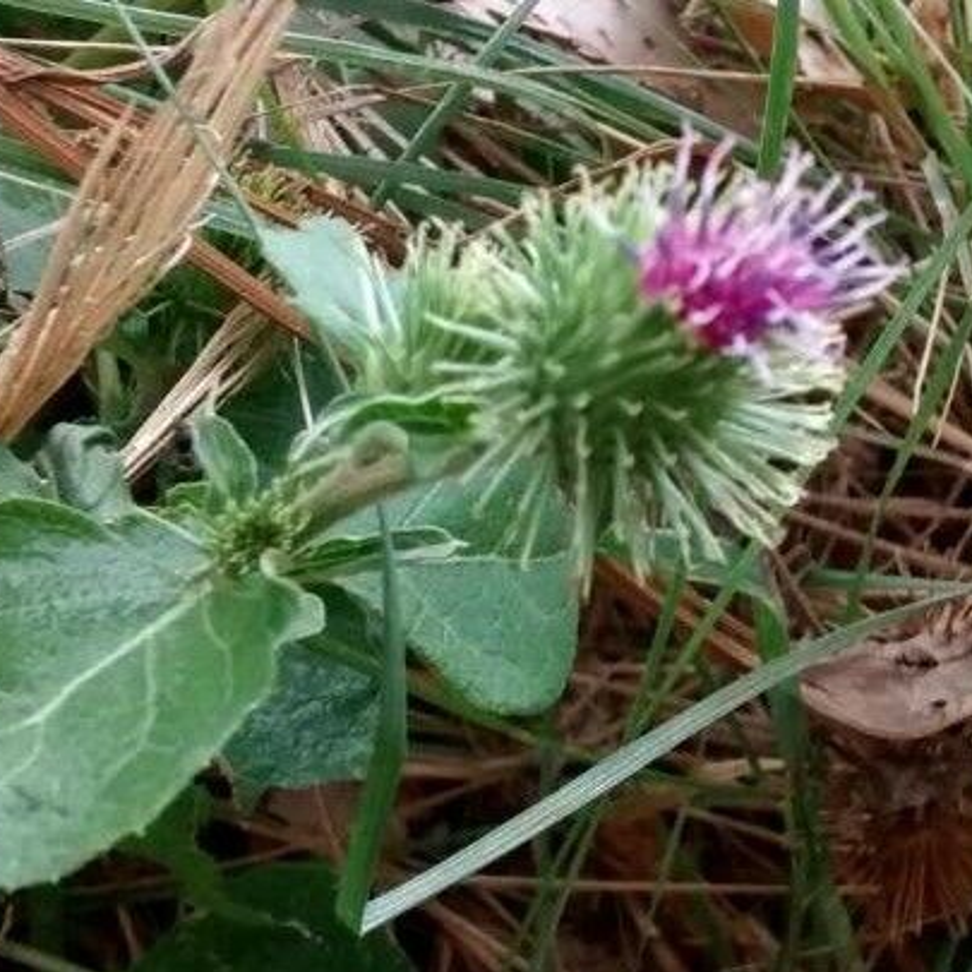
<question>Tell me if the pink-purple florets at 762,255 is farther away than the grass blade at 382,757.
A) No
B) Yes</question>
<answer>A</answer>
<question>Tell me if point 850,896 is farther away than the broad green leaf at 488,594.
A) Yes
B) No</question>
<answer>A</answer>
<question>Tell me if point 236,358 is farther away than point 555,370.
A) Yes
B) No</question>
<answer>A</answer>
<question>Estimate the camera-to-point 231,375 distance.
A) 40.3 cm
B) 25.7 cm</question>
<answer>B</answer>
